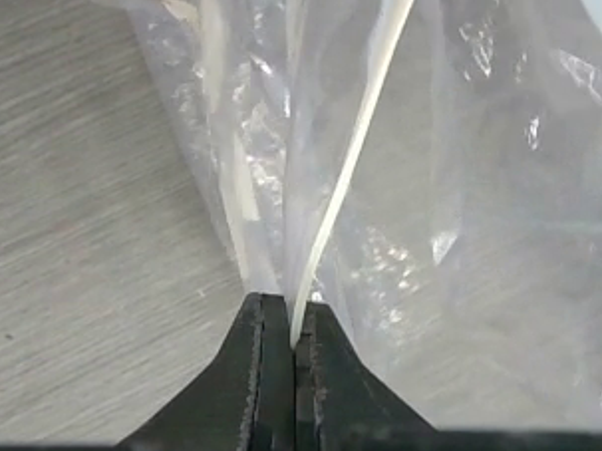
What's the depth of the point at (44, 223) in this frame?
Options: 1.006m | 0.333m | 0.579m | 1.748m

0.333m

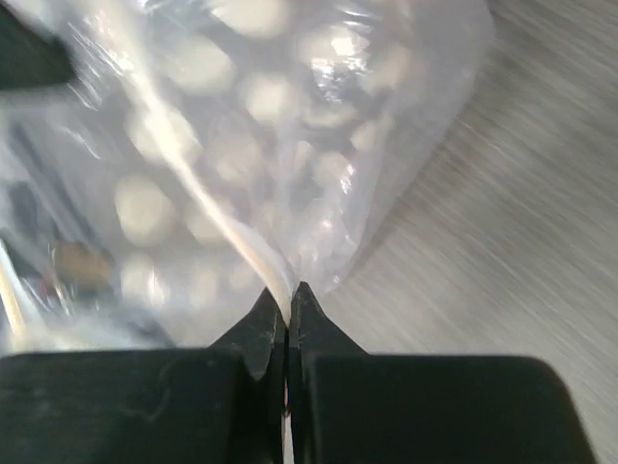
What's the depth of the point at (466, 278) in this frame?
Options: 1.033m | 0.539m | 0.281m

0.281m

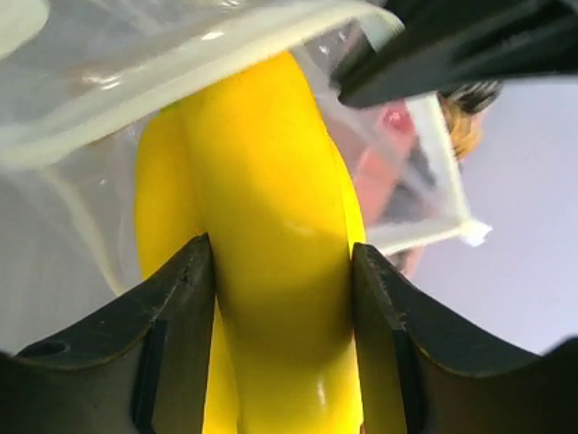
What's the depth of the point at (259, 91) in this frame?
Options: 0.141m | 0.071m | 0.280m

0.141m

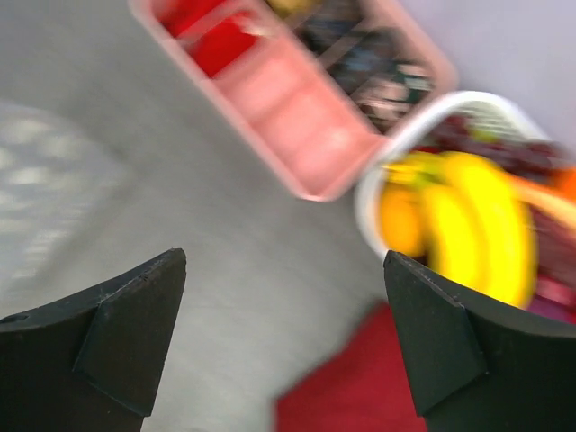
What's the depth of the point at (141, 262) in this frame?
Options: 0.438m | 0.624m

0.438m

